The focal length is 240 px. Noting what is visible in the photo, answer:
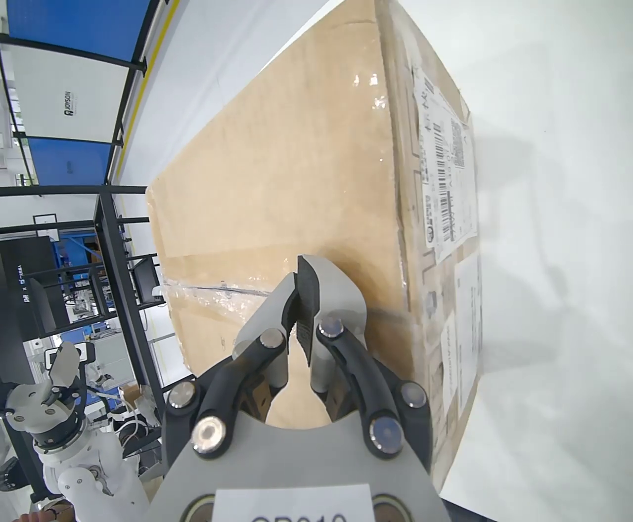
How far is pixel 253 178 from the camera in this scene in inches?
5.40

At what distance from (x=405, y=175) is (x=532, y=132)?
15.1 cm

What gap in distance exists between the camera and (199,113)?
5.191 ft

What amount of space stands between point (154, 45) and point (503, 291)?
2968 mm

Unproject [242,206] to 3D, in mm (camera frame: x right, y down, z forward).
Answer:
(-44, -35, 150)

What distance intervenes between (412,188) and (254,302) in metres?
0.118

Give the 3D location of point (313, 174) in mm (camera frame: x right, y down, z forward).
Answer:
(1, -40, 108)

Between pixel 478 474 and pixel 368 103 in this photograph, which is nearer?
pixel 368 103

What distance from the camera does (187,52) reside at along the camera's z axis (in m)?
1.573

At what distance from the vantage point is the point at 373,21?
0.263 ft

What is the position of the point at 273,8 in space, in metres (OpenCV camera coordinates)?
(-0.182, -1.190, 1.024)

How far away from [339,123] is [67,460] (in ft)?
1.735

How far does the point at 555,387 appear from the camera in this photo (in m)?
0.186

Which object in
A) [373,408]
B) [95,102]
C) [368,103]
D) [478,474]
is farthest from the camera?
[95,102]

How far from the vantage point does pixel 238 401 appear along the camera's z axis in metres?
0.062

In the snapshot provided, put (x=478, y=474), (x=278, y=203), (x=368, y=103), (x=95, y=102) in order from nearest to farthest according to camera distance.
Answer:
(x=368, y=103) < (x=278, y=203) < (x=478, y=474) < (x=95, y=102)

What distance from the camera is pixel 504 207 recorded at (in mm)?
187

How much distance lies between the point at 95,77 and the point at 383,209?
314.8cm

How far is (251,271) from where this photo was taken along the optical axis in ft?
0.519

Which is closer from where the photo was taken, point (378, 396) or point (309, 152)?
point (378, 396)

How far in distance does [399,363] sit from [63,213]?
4.162 m

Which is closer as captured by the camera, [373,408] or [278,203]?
[373,408]

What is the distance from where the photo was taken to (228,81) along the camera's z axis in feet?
4.363
